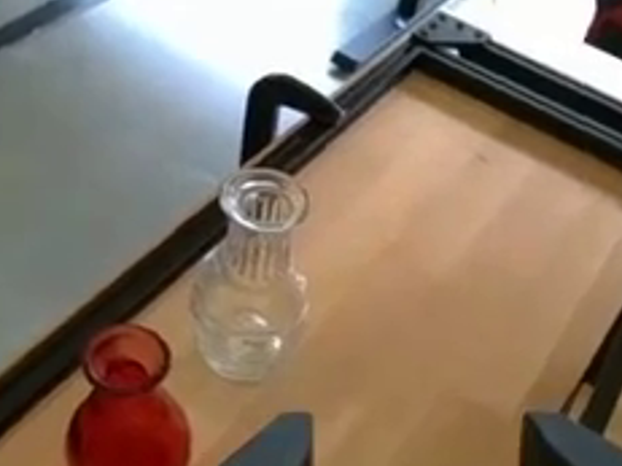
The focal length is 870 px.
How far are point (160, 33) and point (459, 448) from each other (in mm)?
1976

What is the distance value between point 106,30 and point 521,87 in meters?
1.695

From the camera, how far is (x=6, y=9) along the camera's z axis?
7.560 ft

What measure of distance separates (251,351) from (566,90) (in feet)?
1.490

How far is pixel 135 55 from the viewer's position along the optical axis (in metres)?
2.253

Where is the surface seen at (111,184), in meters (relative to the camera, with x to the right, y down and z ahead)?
(-0.429, -0.102, 1.906)

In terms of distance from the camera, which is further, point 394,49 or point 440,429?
point 394,49

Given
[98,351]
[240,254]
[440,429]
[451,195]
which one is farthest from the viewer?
[451,195]

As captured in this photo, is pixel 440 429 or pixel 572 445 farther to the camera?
pixel 440 429

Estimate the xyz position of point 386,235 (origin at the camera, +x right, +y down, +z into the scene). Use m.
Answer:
(0.058, 0.003, 0.668)

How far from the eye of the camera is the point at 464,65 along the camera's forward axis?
0.829 m

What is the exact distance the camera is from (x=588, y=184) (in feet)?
2.474

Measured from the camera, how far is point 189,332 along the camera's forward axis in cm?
57.2

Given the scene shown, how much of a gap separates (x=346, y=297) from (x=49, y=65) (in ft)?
5.724

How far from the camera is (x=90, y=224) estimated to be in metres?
1.809

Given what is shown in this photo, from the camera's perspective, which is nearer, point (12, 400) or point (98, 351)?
point (98, 351)

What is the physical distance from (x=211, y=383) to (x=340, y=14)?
6.952 feet

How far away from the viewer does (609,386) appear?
0.353 m

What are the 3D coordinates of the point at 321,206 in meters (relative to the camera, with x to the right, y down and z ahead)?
(0.009, -0.020, 0.683)

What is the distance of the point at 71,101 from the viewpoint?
2.089 metres

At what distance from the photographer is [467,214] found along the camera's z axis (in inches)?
27.58

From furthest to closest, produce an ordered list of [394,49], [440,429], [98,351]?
[394,49]
[440,429]
[98,351]

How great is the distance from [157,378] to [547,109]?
0.508 meters
